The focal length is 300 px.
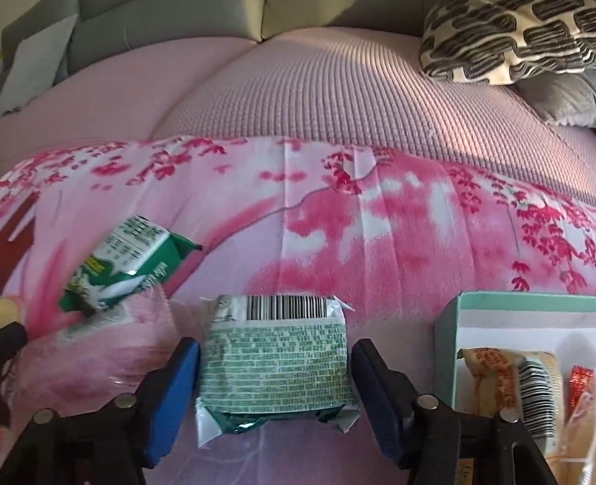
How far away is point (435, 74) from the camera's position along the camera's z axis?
300mm

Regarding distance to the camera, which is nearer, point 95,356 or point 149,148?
point 95,356

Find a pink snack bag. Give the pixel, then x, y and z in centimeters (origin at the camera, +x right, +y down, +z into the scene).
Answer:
(94,359), at (-8.0, 4.5, 9.1)

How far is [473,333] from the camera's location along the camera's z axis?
124 millimetres

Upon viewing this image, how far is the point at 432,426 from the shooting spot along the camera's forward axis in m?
0.06

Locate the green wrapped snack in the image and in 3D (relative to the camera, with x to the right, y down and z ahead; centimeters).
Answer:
[275,363], at (-0.8, 4.5, 10.4)

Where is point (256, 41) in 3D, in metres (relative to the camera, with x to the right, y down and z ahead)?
(-0.100, -0.553, 0.673)

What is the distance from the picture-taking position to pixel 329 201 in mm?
189

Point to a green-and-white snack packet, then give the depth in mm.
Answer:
(123, 269), 136 mm

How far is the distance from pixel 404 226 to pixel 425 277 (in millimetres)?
36

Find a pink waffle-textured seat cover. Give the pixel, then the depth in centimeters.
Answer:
(340, 93), 28.6 centimeters

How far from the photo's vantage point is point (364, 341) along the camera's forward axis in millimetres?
106

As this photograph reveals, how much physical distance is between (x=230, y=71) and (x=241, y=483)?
46.1 cm

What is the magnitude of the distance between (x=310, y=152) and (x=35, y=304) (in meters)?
0.23

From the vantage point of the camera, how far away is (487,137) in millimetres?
251

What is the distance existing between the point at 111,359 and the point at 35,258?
147 mm

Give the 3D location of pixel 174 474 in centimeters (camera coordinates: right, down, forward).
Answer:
(-5.2, 10.1, 9.2)

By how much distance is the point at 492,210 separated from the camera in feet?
0.59

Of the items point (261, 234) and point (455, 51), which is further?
point (455, 51)

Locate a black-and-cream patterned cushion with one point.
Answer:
(529,25)

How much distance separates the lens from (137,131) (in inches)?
13.59

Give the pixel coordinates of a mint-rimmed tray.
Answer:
(538, 308)

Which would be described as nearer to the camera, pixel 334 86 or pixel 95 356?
pixel 95 356
